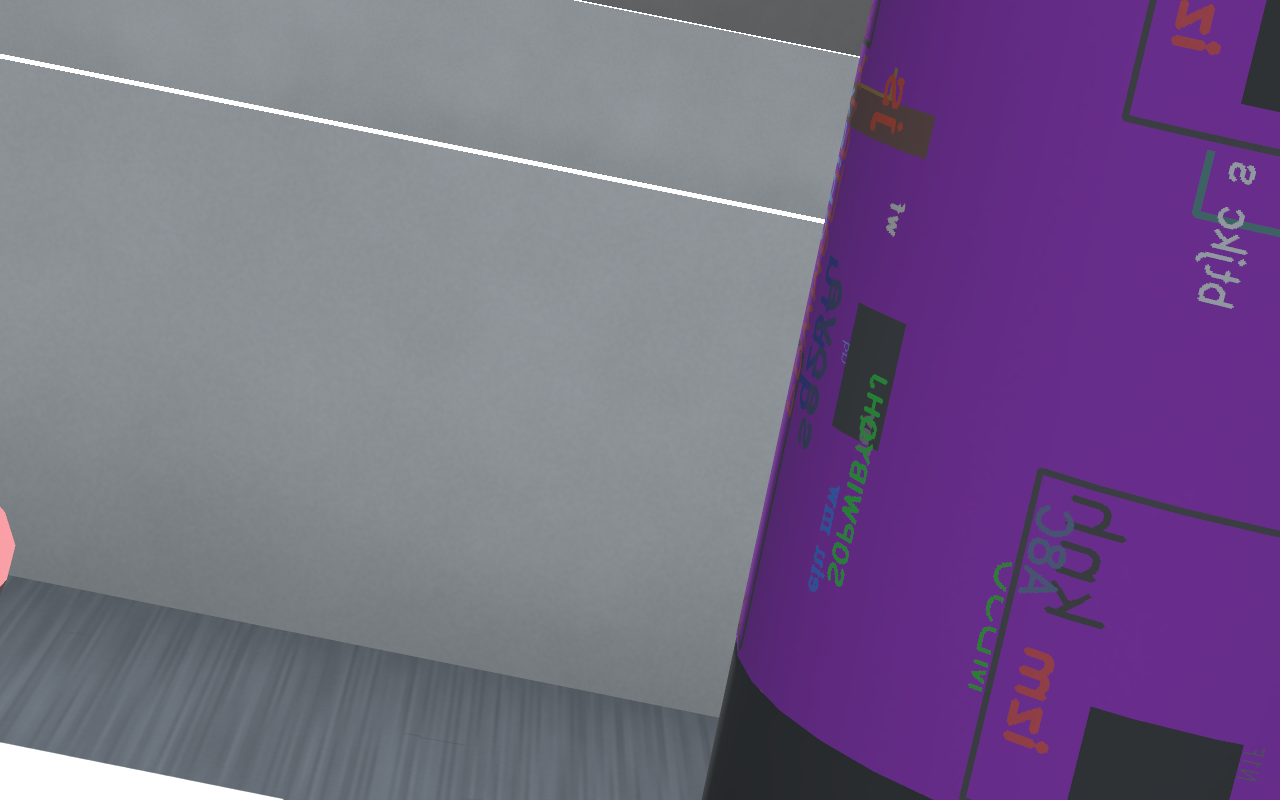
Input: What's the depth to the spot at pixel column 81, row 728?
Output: Maybe 0.308m.
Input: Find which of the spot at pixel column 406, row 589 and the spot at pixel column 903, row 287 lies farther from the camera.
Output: The spot at pixel column 406, row 589, by depth.
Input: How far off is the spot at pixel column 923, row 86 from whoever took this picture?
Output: The spot at pixel column 923, row 86 sits about 0.229m away.
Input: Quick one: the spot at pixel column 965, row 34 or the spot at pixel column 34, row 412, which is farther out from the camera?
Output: The spot at pixel column 34, row 412 is deeper.
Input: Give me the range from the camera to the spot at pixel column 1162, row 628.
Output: That's 0.216m.
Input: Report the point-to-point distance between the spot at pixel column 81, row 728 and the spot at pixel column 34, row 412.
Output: Best guess: 0.063m.
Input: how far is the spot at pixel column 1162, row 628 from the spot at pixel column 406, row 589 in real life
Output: 0.162m or so.
